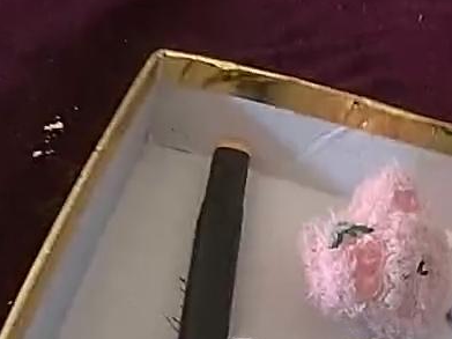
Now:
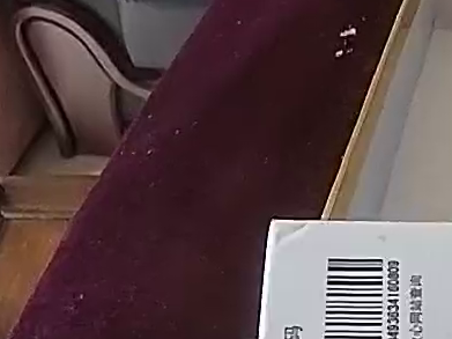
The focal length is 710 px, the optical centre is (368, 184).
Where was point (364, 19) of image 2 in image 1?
[77, 109]
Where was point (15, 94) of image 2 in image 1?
out of view
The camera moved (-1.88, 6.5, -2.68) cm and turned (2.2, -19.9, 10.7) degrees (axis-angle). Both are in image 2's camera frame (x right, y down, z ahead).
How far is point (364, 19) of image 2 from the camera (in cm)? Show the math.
Same point in image 1: (77, 109)
Lens distortion: too large to triangulate
Depth ≈ 28.8 cm
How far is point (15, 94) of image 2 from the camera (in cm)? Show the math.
Same point in image 1: out of view, so can't triangulate
Depth ≈ 125.2 cm
